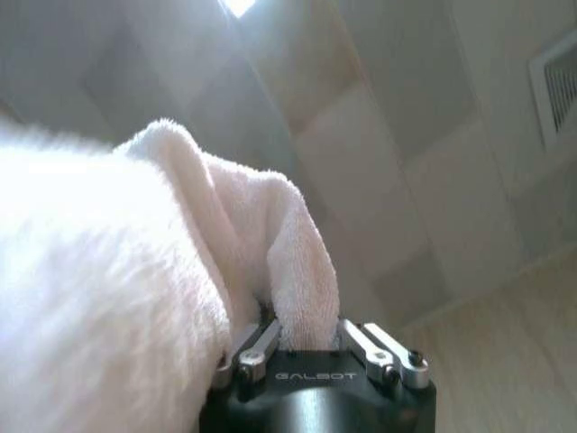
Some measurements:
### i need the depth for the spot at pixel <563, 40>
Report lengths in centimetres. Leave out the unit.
91.5

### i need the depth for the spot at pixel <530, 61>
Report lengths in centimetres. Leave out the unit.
94.3

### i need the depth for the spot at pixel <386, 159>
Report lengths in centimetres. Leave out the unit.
110.5

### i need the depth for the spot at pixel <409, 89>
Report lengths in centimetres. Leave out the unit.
100.8

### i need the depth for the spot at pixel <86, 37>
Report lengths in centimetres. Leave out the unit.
105.2

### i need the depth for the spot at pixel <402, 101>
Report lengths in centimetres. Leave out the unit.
102.4

